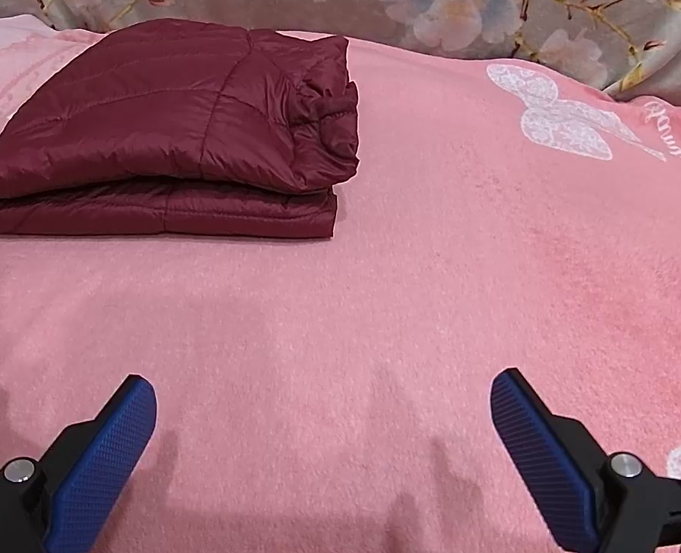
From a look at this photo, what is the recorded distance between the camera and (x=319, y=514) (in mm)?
135

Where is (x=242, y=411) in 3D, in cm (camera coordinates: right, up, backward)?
(-3.7, -5.2, -16.3)

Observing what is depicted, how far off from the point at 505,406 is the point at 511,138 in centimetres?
35.2

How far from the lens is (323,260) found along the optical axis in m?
0.238

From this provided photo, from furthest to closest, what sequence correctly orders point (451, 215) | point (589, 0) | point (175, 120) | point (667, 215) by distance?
point (589, 0), point (667, 215), point (451, 215), point (175, 120)

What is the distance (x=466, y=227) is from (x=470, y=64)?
43.3 cm

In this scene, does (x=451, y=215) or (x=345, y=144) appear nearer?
(x=345, y=144)

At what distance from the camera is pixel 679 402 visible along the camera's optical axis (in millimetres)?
170

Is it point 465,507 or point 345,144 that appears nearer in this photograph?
point 465,507

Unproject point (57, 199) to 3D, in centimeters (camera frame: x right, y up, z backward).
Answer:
(-16.7, 4.4, -22.3)

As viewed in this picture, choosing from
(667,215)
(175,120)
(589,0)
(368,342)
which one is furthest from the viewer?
(589,0)

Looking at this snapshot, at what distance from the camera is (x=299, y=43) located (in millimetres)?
329

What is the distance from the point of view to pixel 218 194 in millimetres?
236

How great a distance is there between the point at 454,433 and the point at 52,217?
0.243 m

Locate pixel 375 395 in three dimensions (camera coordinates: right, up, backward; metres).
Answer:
(0.014, -0.048, -0.175)

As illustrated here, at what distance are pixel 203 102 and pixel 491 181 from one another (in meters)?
0.218

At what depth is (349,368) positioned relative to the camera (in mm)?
185

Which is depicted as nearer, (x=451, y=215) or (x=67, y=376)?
(x=67, y=376)

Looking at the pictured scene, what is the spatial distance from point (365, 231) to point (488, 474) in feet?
0.515

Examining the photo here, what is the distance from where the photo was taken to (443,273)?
0.237 m

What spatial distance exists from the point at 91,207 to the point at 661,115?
0.752 metres

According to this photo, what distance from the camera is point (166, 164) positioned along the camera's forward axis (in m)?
0.220

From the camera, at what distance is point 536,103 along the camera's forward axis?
50.1cm
